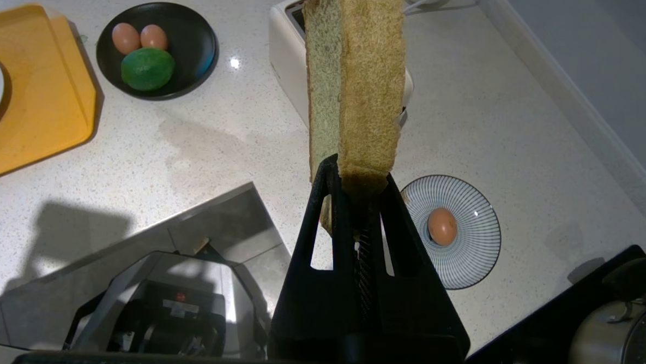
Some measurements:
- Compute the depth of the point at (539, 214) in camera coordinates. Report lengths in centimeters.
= 61
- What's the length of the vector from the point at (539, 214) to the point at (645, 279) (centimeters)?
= 18
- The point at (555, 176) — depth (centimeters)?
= 64
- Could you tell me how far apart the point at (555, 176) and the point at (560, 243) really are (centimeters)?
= 12
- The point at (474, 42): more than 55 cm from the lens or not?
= yes
